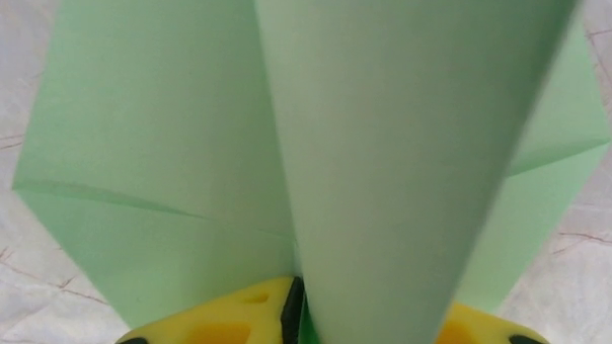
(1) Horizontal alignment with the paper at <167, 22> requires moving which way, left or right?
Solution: Left.
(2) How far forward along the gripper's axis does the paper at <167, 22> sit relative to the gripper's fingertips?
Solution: 10 mm.
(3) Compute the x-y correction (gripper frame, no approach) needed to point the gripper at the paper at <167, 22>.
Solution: Left 30 mm; up 60 mm.
